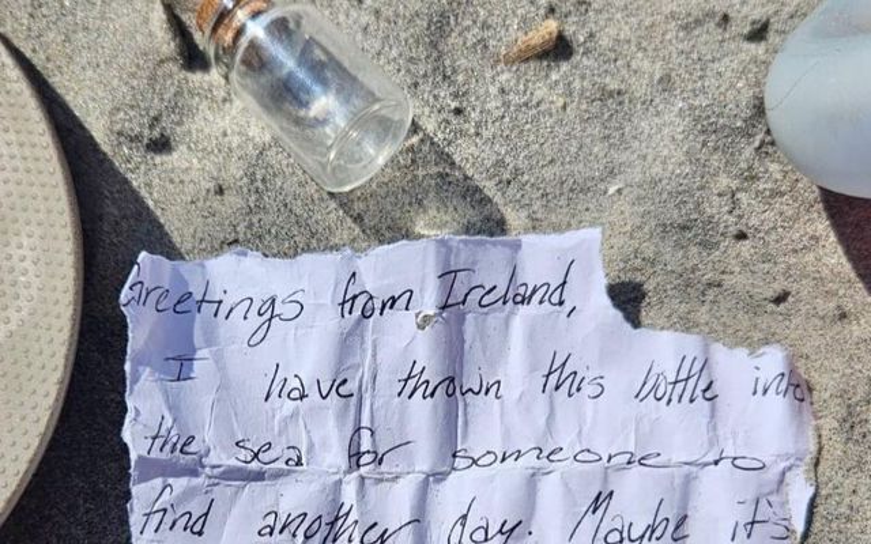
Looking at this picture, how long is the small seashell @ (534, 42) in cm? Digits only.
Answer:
1.3
